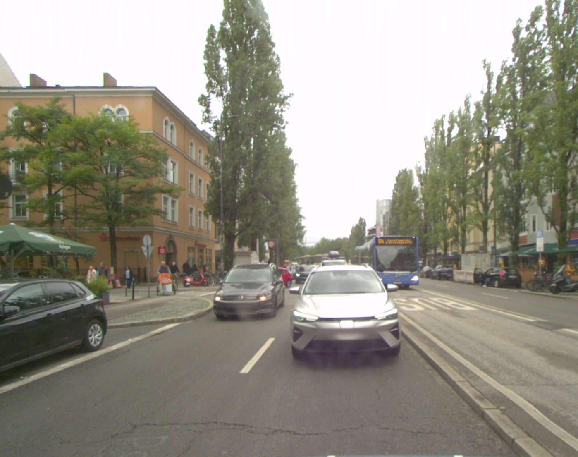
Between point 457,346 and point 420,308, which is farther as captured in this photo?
point 420,308

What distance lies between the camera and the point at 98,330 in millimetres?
7685

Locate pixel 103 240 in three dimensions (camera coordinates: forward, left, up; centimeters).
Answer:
(3493, 1586, -117)

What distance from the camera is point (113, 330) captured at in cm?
1021

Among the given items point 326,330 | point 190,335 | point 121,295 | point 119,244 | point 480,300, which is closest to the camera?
point 326,330

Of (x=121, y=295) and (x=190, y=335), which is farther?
(x=121, y=295)

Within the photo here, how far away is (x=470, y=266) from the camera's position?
30051 mm

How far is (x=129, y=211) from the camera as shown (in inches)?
1250

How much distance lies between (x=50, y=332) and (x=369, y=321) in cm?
505

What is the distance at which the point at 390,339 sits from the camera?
543 centimetres

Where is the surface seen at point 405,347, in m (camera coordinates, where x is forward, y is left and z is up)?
(6.93, -2.29, -2.31)

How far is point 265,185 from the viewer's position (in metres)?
34.0

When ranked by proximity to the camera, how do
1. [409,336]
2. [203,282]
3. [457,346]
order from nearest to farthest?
[457,346] → [409,336] → [203,282]

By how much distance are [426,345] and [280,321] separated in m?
5.40

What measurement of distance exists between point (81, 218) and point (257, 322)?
23953 mm

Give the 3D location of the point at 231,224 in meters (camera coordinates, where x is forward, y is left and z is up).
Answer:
(34.90, 4.95, 0.26)

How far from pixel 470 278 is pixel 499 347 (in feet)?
85.2

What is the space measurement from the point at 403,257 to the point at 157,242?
2262cm

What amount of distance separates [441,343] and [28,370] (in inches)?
266

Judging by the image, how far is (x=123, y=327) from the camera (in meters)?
10.6

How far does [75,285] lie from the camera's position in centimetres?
1388

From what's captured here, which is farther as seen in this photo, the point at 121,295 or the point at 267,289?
the point at 121,295

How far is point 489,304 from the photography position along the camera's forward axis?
45.1ft
